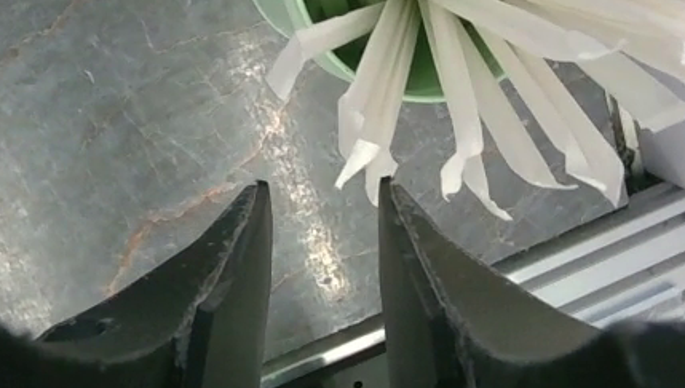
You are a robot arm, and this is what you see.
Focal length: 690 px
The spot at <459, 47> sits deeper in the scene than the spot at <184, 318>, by fifteen centimetres.
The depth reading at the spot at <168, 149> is thirty-nine centimetres.
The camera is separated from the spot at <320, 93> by forty centimetres.
